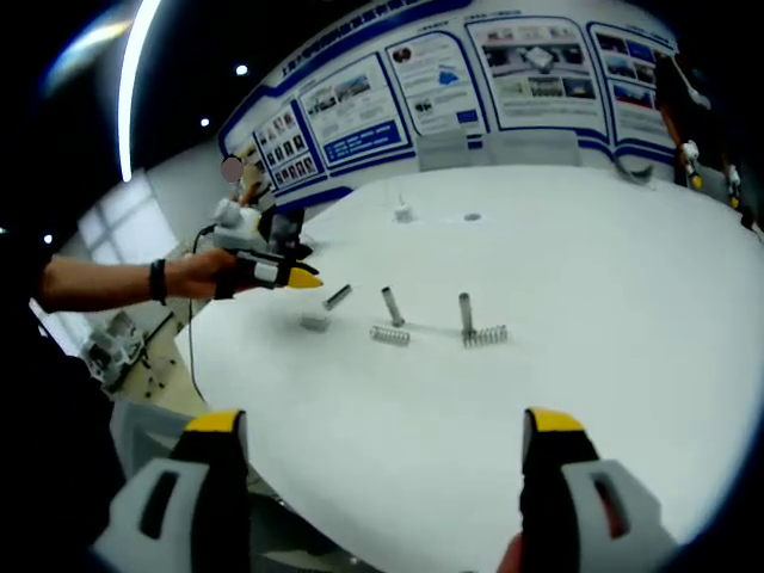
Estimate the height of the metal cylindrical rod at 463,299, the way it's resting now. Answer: I'd say 0.056 m.
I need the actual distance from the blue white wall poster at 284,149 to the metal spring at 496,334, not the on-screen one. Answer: I'd say 3.550 m.
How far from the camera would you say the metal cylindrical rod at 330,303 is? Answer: 0.409 m.
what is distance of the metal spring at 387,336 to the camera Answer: Around 0.318 m.
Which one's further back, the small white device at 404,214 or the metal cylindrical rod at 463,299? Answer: The small white device is further.
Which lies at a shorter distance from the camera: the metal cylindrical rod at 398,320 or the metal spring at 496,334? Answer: The metal spring is closer to the camera.
